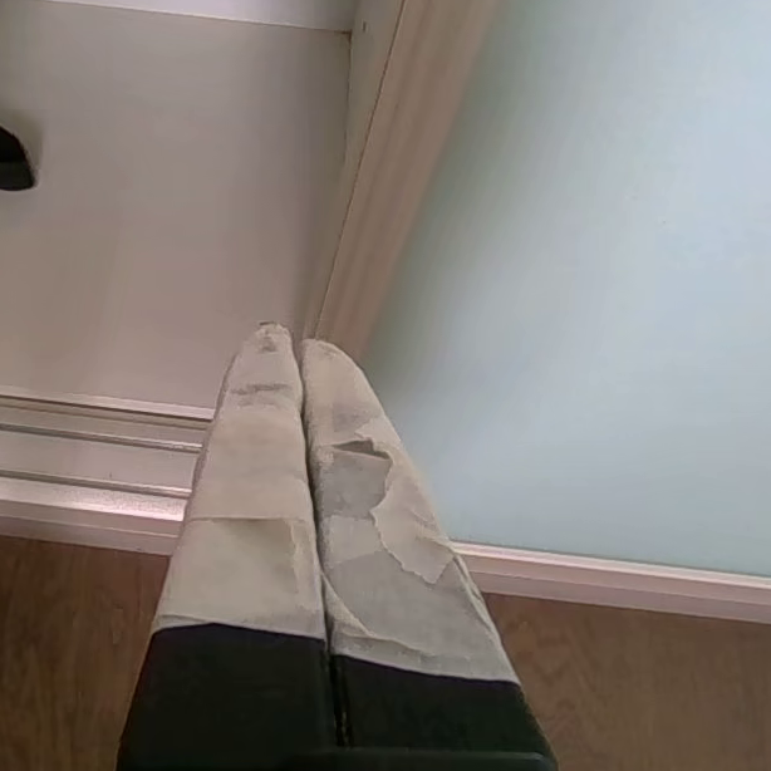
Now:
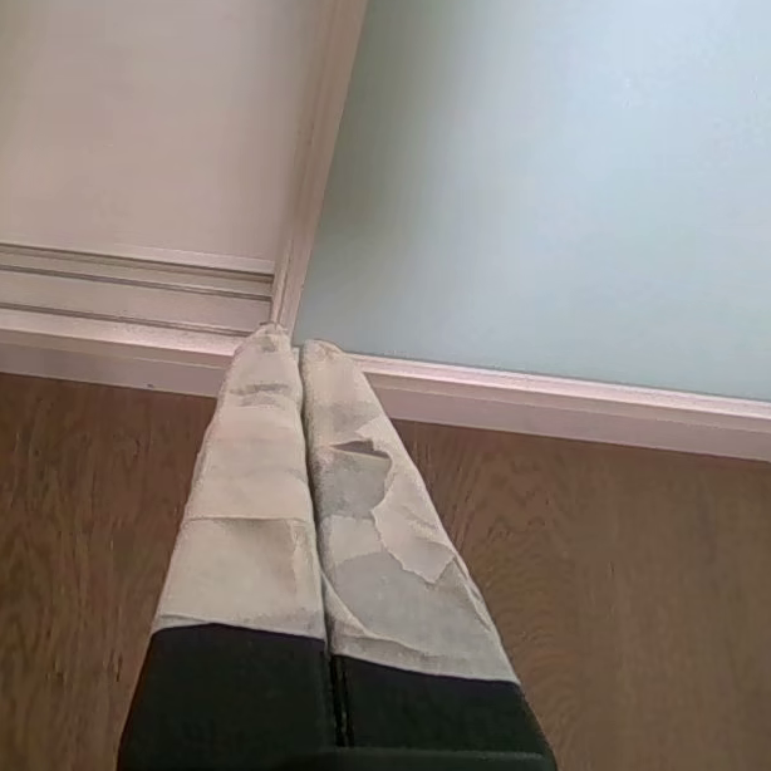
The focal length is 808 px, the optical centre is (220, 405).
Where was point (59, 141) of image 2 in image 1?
[41, 272]
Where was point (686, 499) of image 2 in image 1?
[730, 675]
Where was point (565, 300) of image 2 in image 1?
[607, 506]
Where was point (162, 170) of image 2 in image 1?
[154, 306]
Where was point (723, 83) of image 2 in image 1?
out of view
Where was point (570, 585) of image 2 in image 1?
out of view
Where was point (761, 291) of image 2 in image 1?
out of view
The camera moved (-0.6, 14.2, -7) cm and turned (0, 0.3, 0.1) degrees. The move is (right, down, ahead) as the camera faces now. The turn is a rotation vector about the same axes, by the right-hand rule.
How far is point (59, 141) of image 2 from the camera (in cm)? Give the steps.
In image 1: (41, 272)
Lens distortion: small
Corrected for the turn = (41, 272) rotated by (0, -0.3, -0.1) degrees = (36, 272)
Shift in y = 272 - 141 = 131 px
Pixels from centre = 272 - 405 = -133 px
Depth = (focal length * move down - pixels from centre * move ahead) / shift = (808 * 14.2 - (-133) * (-7)) / 131 = (11473.6 - 931) / 131 = 10542.6 / 131 = 80.5 cm
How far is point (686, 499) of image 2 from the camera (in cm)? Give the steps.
In image 1: (730, 675)
Lens distortion: small
Corrected for the turn = (730, 675) rotated by (0, -0.3, -0.1) degrees = (725, 673)
Shift in y = 673 - 499 = 174 px
Pixels from centre = 673 - 405 = 268 px
Depth = (focal length * move down - pixels from centre * move ahead) / shift = (808 * 14.2 - 268 * (-7)) / 174 = (11473.6 - (-1876)) / 174 = 13349.6 / 174 = 76.7 cm
